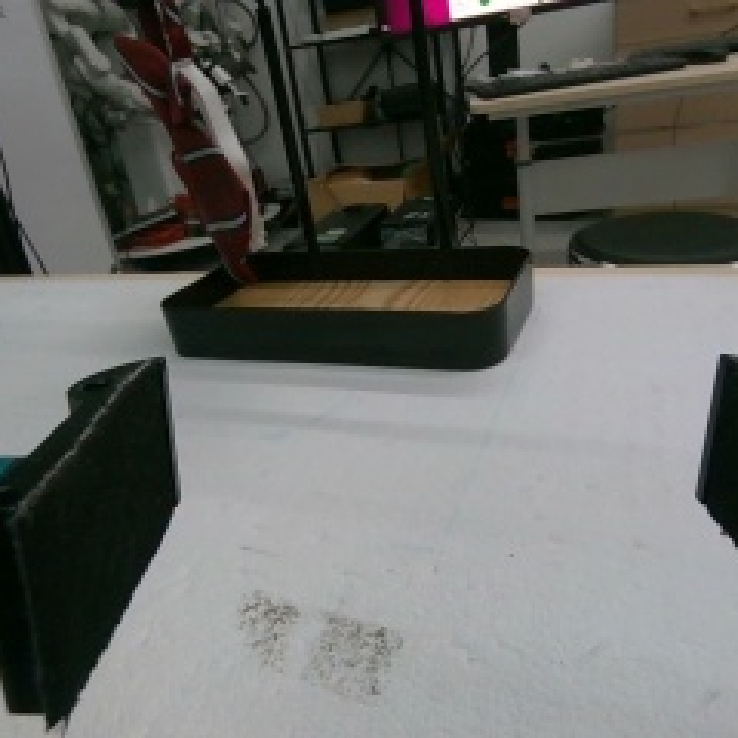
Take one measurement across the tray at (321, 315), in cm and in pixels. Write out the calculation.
Physical size ≈ 19.7 cm
Opposite edges: (164, 307), (530, 307)
Apparent size = 530 - 164 = 366 px
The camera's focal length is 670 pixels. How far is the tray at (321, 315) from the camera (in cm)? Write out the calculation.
Depth = focal length × physical size / apparent size = 670 × 19.7 / 366 = 36.1 cm
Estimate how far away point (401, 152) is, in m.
3.088
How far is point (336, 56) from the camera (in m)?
3.123
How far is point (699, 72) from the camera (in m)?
1.299
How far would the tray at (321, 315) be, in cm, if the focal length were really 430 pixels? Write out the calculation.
Depth = focal length × physical size / apparent size = 430 × 19.7 / 366 = 23.1 cm
